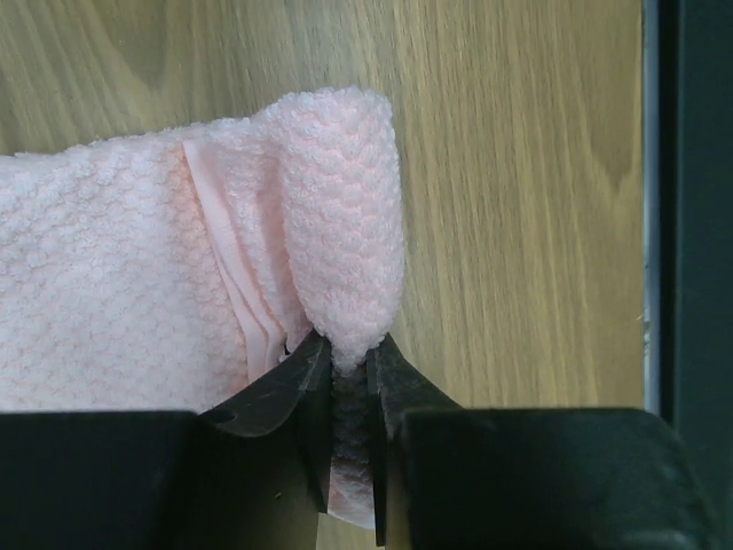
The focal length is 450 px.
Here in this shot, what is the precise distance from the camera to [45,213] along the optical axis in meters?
0.123

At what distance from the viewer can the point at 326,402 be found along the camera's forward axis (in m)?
0.111

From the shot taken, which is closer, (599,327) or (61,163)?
(61,163)

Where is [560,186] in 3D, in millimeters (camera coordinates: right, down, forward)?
(76, -38, 178)

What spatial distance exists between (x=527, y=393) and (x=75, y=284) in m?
0.172

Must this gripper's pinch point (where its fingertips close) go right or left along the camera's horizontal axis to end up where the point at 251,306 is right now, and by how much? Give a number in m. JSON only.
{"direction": "left", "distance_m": 0.030}

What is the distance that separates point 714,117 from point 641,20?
5.7 centimetres

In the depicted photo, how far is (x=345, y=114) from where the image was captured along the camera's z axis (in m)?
0.111

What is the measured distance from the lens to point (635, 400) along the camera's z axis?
213 millimetres

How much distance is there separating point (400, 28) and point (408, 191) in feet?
0.176

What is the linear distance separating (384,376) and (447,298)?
8.0 centimetres

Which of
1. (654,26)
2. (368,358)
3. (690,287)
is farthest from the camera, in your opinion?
(690,287)

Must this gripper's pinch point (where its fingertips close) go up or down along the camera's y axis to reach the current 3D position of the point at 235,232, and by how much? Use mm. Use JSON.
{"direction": "up", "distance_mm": 31}

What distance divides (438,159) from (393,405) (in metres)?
0.105

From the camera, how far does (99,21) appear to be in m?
0.122

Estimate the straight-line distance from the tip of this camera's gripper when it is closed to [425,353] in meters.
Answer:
0.037

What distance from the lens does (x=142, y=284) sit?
0.434 ft

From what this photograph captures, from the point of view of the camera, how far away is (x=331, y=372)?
0.123 metres

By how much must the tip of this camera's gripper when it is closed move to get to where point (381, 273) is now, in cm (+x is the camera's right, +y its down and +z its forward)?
(0.9, -1.8, -2.9)

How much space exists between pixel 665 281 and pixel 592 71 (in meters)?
0.102

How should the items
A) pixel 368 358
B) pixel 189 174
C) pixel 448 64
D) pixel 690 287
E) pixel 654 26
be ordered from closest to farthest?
pixel 368 358 → pixel 189 174 → pixel 448 64 → pixel 654 26 → pixel 690 287

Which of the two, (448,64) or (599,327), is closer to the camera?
(448,64)

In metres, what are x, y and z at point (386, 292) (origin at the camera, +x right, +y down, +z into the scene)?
(0.005, 0.003, 0.122)

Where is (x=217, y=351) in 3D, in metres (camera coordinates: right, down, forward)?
(-0.048, 0.022, 0.141)

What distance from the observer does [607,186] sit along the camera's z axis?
186 millimetres

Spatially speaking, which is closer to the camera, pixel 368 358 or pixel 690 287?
pixel 368 358

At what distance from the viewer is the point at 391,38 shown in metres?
0.147
